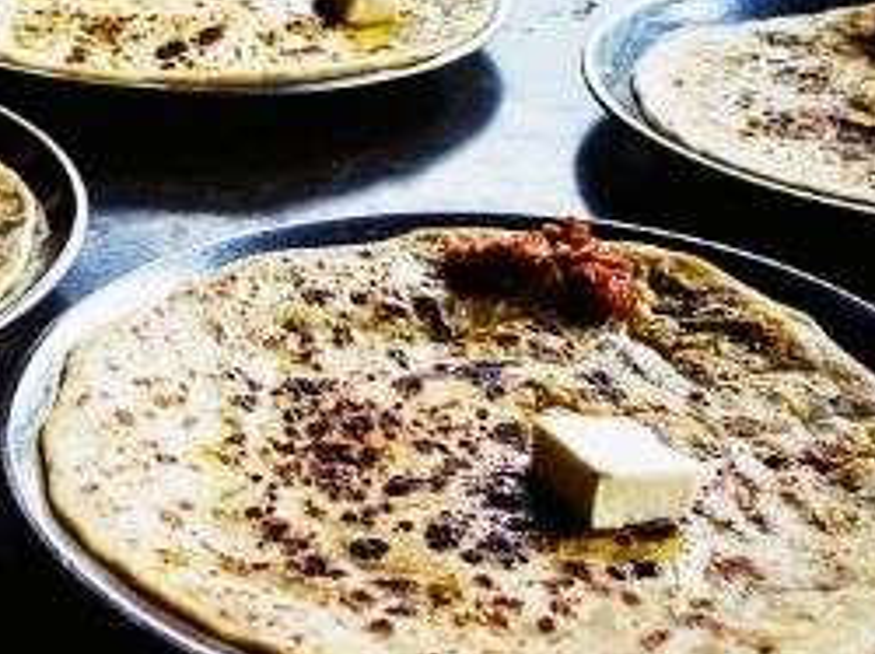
Say the depth of the butter cube on flatbread at (610,470). In millimetres, please. Leave out the unit.
Answer: 769
Say the depth of the surface at (138,204). In millimetres, please. Leave out the unit.
Answer: 957
Say the depth of the flatbread on steel plate at (435,512). In millimetres, please. Leave out the unit.
Answer: 784
Say the depth of the surface at (162,127). In millimetres, please. Leave out the unit.
Answer: 1022
Say the depth of the surface at (859,582). In millimetres, please. Leave out the unit.
Answer: 753
Say the depth of the surface at (271,320). In millimetres, please. Leave out the unit.
Answer: 857
